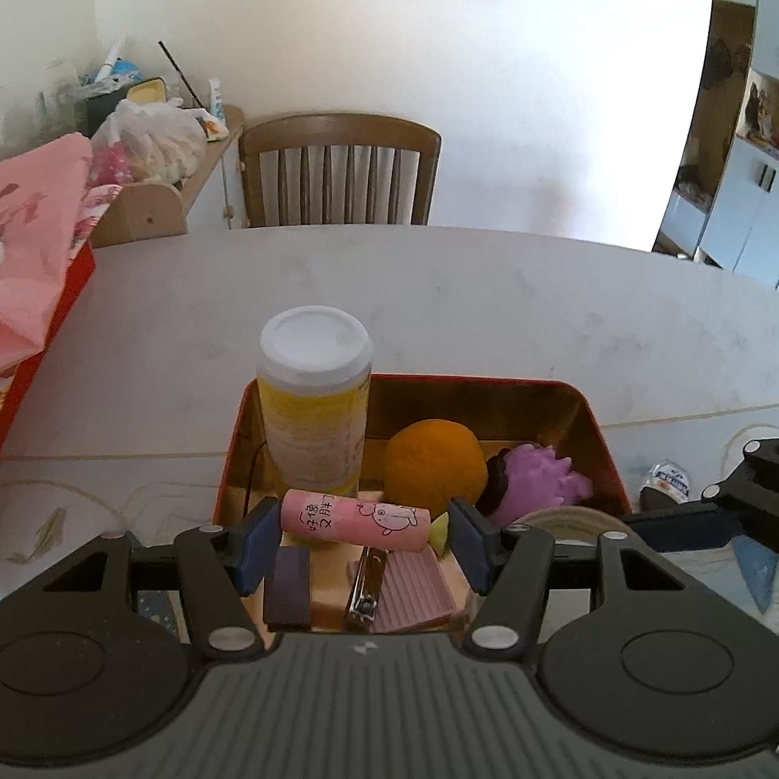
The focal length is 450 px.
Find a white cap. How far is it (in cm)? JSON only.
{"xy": [314, 338], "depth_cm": 16.5}
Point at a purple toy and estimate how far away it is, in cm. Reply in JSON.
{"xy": [540, 480], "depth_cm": 19.8}
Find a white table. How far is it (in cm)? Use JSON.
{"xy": [429, 288], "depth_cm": 40.0}
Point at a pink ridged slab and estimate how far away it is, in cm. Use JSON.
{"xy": [417, 591], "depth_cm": 19.6}
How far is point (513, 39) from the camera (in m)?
0.772
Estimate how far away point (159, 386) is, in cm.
30.2
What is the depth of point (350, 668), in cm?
5.2
